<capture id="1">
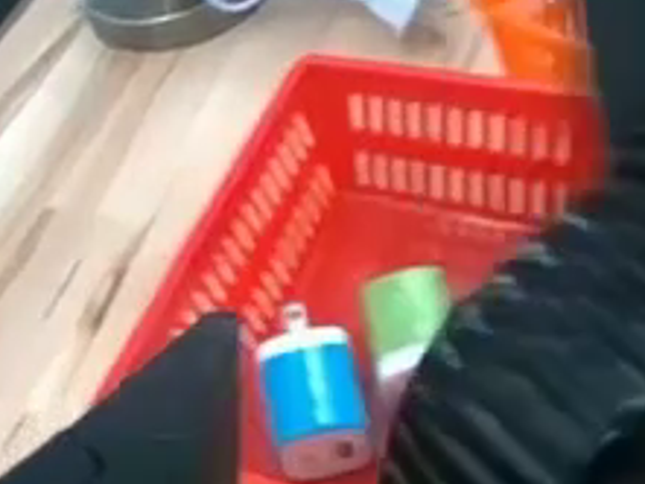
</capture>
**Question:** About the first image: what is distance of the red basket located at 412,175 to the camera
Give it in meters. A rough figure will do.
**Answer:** approx. 0.34 metres

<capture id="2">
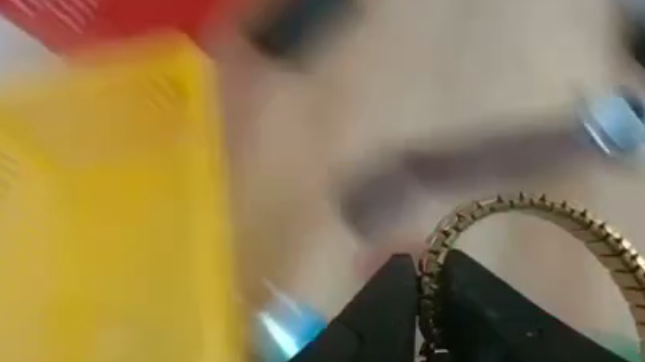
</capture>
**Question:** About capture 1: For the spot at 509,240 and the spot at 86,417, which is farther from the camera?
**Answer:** the spot at 509,240

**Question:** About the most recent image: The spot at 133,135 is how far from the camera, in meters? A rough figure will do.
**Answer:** approx. 0.29 metres

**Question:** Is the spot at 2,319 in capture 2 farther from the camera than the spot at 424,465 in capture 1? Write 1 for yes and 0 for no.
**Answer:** 1

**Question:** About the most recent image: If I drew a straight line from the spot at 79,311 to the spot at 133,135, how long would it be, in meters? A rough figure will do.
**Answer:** approx. 0.09 metres

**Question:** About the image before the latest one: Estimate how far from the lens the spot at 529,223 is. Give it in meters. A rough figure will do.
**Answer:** approx. 0.33 metres

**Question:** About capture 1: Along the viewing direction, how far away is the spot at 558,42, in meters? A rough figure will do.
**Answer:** approx. 0.31 metres

